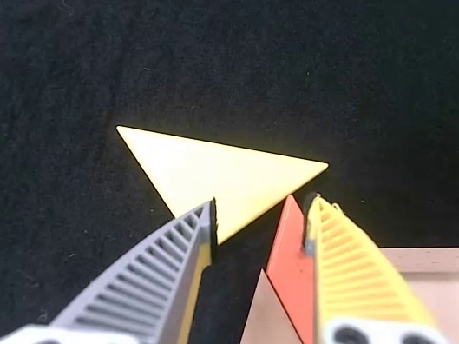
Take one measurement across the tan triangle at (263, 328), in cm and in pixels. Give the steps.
Actual size ≈ 2.1 cm
Opposite edges: (240, 341), (287, 316)
Size in the image = √((287 - 240)² + (341 - 316)²) = 53 px
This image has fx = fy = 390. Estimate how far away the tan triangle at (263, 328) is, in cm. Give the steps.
Distance = focal length × actual size / size in the image = 390 × 2.1 / 53 = 15.5 cm
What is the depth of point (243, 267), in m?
0.169
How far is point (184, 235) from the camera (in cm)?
11.6
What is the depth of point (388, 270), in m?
0.097
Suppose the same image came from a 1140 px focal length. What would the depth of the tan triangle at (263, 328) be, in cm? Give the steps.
Distance = focal length × actual size / size in the image = 1140 × 2.1 / 53 = 45.2 cm
